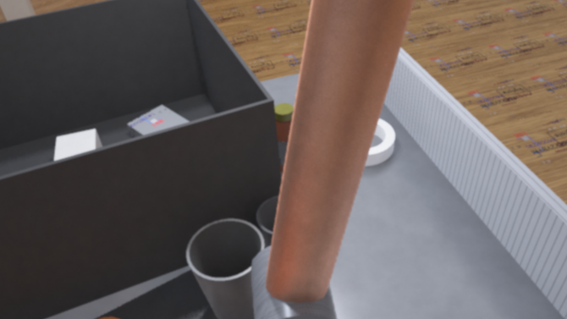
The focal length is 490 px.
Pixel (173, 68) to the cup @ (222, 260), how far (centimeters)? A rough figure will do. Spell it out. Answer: Forty-five centimetres
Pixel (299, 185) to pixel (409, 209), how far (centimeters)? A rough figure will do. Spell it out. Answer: Forty-two centimetres
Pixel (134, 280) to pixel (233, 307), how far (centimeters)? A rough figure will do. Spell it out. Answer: Sixteen centimetres
